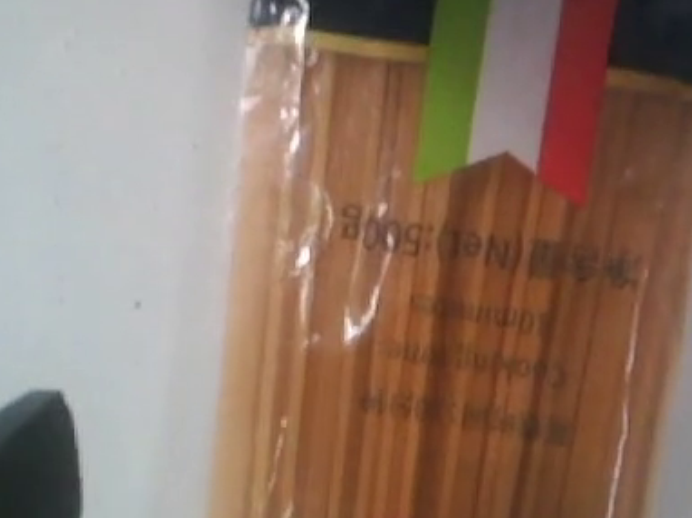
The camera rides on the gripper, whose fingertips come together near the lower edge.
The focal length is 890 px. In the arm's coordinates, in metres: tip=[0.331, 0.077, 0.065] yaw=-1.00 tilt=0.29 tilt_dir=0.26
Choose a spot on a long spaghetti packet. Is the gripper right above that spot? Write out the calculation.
Long spaghetti packet: pixel (493, 82)
Spot straight below the gripper: (391, 437)
Gap right in the picture ≈ 0.016 m
Gap up in the picture ≈ 0.060 m
Picture right, in the arm's axes = (cos(yaw), sin(yaw)) = (cos(-1.00), sin(-1.00)) = (0.540, -0.841)
Picture up, in the arm's axes = (-sin(yaw), cos(yaw)) = (0.841, 0.540)
Move = gap right * picture right + gap up * picture up = 0.016 * (0.540, -0.841) + 0.060 * (0.841, 0.540) = (0.059, 0.019) m
Target = tip + move = (0.331, 0.077) + (0.059, 0.019) = (0.390, 0.096) m
Length of the move = sqrt(0.059^2 + 0.019^2) = 0.062 m
Lined up (within 0.02 m)? 0.062 >= 0.02, so no
